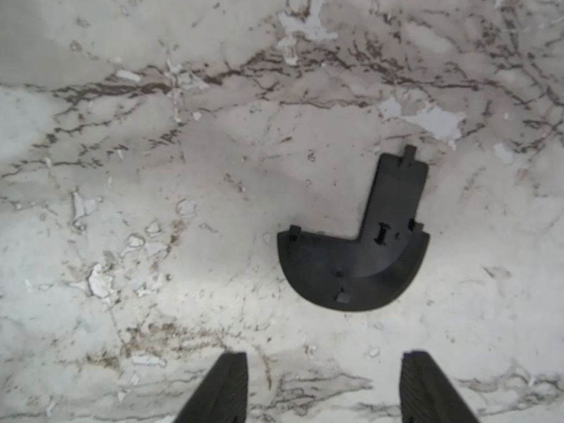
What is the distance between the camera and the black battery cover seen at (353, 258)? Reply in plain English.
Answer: The estimated depth of the black battery cover seen at (353, 258) from the camera is 129mm.
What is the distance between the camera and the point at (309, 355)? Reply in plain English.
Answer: The estimated depth of the point at (309, 355) from the camera is 145mm.
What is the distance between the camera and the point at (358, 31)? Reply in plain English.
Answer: The estimated depth of the point at (358, 31) from the camera is 107mm.
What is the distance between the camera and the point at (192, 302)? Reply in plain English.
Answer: The estimated depth of the point at (192, 302) from the camera is 131mm.
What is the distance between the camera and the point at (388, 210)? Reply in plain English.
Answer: The estimated depth of the point at (388, 210) from the camera is 127mm.
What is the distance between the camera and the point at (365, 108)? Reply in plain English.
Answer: The estimated depth of the point at (365, 108) from the camera is 116mm.
